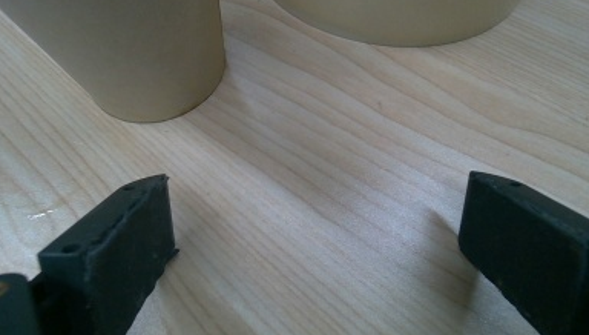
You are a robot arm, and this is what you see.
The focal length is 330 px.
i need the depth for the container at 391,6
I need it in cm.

12.2 cm.

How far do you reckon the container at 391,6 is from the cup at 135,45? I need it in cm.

9.0 cm.

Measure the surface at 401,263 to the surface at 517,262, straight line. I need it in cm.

3.2 cm.

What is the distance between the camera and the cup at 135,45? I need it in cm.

8.8 cm.

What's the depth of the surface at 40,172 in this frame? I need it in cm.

10.8 cm.

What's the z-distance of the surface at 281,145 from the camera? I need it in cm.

11.5 cm.

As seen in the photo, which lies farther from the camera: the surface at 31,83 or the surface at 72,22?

The surface at 31,83.

